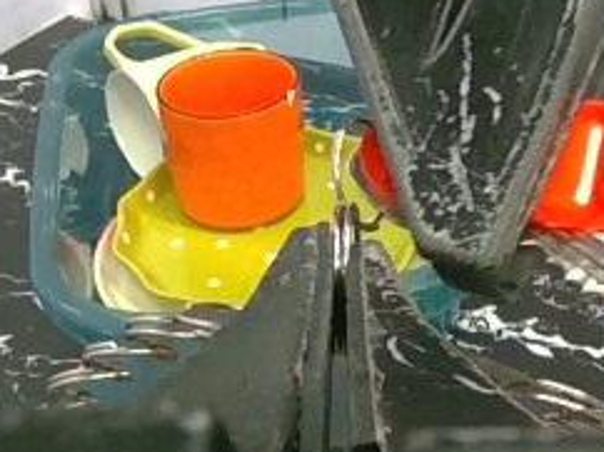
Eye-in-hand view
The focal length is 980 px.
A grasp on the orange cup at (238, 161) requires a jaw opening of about 8.0 centimeters.
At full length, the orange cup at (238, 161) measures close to 11.3 centimeters.
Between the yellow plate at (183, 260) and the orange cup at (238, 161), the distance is 6.9 centimeters.
